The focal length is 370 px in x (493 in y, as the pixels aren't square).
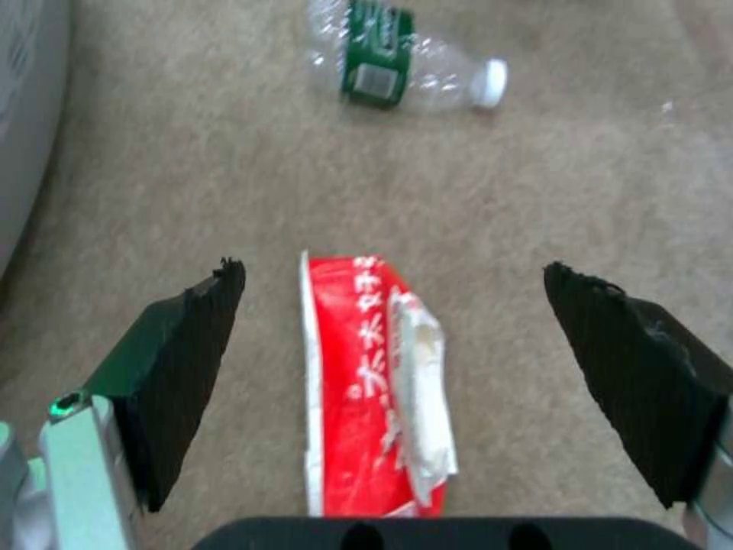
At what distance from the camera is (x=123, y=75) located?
1.065 feet

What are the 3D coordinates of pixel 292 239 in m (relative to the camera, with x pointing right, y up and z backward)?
(-0.059, 0.021, -0.298)

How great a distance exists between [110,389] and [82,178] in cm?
28.9

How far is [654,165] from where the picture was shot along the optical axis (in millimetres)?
382

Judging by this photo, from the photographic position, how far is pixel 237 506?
0.233 metres

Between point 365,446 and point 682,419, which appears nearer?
point 682,419

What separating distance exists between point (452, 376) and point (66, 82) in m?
0.368

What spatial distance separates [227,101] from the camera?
0.332 meters

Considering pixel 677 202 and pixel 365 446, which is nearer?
pixel 365 446

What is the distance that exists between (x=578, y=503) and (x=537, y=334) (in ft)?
0.310

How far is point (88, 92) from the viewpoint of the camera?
1.032 ft

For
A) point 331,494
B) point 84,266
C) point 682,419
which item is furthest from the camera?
point 84,266

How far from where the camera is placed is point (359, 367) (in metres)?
0.252

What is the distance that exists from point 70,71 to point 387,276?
0.301 m

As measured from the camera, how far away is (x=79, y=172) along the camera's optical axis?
0.290m

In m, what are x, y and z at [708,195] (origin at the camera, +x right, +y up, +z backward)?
(0.348, 0.060, -0.378)

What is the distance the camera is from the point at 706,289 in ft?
1.116

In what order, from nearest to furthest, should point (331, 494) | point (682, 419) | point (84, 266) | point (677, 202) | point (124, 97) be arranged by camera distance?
point (682, 419) → point (331, 494) → point (84, 266) → point (124, 97) → point (677, 202)

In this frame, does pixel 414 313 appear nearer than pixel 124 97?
Yes

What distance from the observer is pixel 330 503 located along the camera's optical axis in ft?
0.747

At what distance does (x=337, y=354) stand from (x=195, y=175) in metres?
0.165

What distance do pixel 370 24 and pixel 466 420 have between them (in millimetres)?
248

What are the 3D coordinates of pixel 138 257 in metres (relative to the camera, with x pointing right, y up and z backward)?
(-0.168, 0.009, -0.275)
